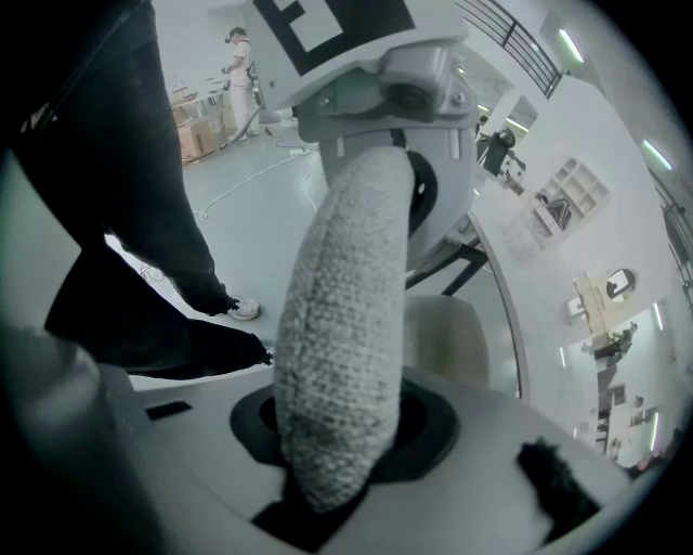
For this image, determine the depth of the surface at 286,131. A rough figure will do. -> Approx. 207 centimeters.
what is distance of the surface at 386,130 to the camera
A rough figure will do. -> Approx. 7 centimeters.
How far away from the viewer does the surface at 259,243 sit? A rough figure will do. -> Approx. 104 centimeters.
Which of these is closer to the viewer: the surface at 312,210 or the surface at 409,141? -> The surface at 409,141.
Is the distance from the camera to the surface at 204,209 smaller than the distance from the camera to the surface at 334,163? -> No.
